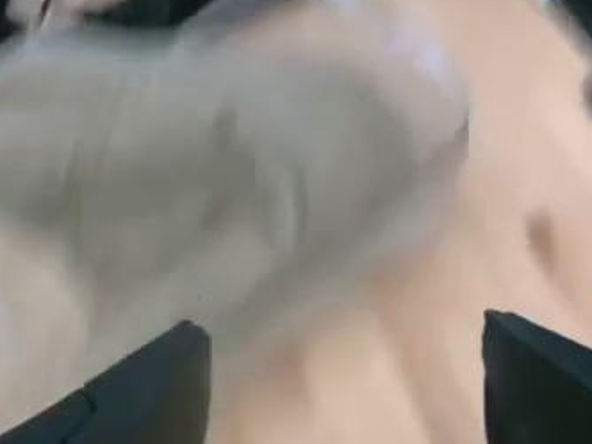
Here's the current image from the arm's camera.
| depth of point [484, 198] | 33.1 centimeters |
| deeper of point [587, 414] and point [168, 300] | point [168, 300] |
| estimated 3D distance, point [225, 419] to point [261, 225] | 13.4 centimeters |
| closer to camera (point [261, 225] vs point [516, 107]) | point [261, 225] |
| depth reading for point [364, 350] | 31.5 centimeters |
| point [364, 350] to point [516, 107] straight line | 17.1 centimeters |
| lens-to-point [225, 419] distance | 32.1 centimeters |
